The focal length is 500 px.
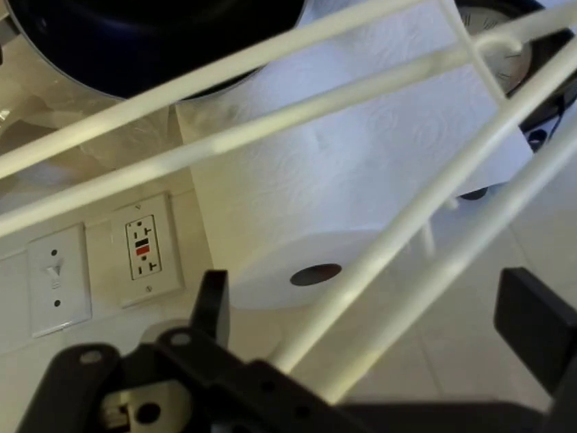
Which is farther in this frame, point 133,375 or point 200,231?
point 200,231

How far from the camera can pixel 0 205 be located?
60.9 centimetres

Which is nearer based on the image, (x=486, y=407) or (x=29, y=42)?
(x=486, y=407)

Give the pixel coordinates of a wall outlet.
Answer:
(148, 250)

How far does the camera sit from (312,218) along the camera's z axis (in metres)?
0.342

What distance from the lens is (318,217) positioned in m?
0.342

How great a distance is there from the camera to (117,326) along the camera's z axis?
0.509 m

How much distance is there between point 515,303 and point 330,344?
1.047 feet

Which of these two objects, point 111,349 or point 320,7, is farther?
point 320,7

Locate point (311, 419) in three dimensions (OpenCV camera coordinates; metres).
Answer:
(0.004, 0.033, 0.082)

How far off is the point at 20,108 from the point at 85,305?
210mm

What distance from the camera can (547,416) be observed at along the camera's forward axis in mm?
80

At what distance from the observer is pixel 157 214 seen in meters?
0.546

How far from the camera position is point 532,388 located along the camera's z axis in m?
0.407

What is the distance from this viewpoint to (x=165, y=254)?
1.722 feet

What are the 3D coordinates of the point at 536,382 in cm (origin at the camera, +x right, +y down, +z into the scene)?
(19.8, 13.3, 40.8)

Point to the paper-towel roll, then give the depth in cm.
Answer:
[269,200], 35.8 cm

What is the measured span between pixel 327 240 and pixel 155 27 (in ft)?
0.755

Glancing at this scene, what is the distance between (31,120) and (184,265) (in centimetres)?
20.8

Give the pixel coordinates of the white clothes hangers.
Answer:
(215, 144)

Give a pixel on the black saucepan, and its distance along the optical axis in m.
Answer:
(138,29), 0.408 m
